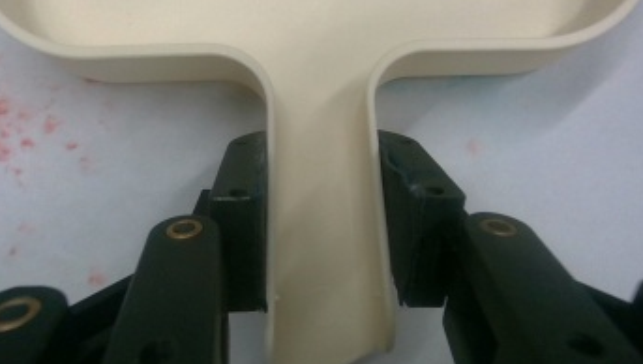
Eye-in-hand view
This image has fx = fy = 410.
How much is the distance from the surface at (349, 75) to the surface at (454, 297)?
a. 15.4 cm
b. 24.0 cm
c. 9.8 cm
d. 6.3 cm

d

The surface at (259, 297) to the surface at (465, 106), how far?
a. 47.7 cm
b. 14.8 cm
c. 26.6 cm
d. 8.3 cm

d

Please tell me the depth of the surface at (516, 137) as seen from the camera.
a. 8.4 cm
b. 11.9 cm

b

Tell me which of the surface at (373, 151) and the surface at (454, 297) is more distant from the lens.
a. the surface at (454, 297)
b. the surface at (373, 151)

b

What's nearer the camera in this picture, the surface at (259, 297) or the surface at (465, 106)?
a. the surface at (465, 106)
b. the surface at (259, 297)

b

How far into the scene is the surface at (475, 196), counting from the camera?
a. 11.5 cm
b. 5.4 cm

a

